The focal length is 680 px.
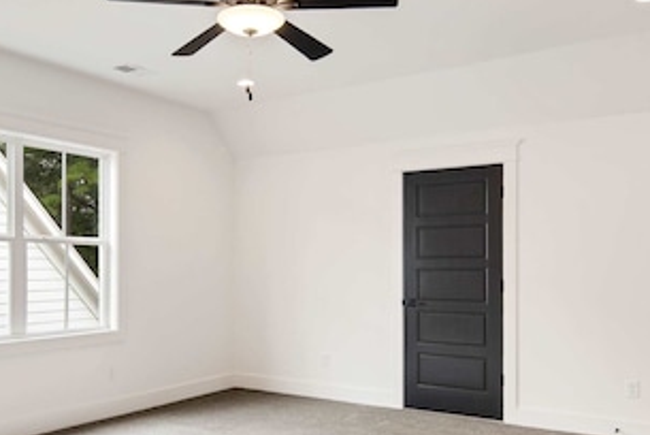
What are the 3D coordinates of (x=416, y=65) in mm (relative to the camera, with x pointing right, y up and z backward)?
(670, 1146, -5563)

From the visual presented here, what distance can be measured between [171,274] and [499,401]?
316 cm

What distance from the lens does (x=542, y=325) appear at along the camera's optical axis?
19.0 ft

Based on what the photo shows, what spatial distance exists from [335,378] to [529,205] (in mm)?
2391

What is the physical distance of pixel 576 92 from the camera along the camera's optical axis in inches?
220

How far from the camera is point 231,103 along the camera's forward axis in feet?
21.7

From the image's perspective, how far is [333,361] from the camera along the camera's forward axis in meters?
6.70

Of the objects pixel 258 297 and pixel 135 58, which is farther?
pixel 258 297

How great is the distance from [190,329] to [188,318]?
0.11 meters

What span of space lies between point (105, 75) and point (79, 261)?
5.13 ft

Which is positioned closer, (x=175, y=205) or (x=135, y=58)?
(x=135, y=58)

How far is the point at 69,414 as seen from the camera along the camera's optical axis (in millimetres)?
5169

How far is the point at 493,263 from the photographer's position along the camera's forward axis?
6.04m

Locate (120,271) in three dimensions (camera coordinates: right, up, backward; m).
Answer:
(-1.81, -0.48, -5.82)

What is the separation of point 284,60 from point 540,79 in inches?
76.4

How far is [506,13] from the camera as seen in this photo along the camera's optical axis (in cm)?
457

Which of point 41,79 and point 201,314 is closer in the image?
point 41,79

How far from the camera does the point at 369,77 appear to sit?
5866 mm

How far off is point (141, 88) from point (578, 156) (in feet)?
12.0

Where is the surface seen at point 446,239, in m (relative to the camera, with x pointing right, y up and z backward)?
(1.04, -0.22, -6.25)

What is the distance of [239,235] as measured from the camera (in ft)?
24.0
